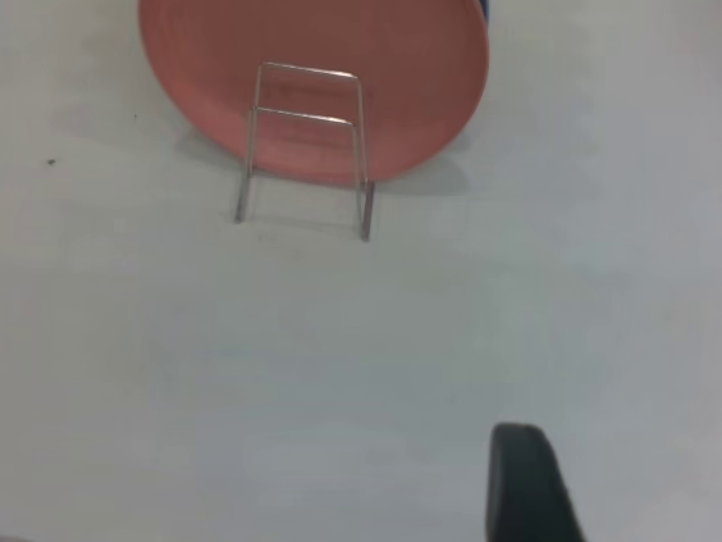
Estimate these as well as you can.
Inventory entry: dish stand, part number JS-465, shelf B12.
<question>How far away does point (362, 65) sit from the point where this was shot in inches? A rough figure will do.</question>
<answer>About 20 inches</answer>
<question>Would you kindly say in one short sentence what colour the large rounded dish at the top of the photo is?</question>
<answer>The dish is a reddish-pink colour.</answer>
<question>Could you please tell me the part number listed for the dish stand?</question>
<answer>Part number JS-465</answer>
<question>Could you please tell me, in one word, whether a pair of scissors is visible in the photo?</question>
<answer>No</answer>
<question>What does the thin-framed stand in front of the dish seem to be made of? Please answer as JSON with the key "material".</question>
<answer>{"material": "metal"}</answer>
